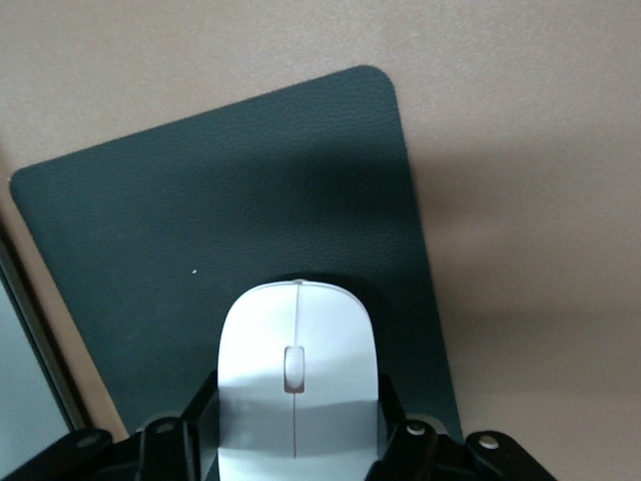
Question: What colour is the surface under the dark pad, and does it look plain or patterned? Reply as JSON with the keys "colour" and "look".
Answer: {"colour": "beige", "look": "plain"}

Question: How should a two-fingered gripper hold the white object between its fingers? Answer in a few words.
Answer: Gently, by its two sides

Question: Work out which of the mouse near [297, 374] and the surface at [47, 284] is closer to the camera. Use a full sentence.
Answer: Comparing the mouse near [297, 374] and the surface at [47, 284], the smaller distance from the camera belongs to the mouse near [297, 374].

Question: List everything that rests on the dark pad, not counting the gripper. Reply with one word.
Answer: Mouse

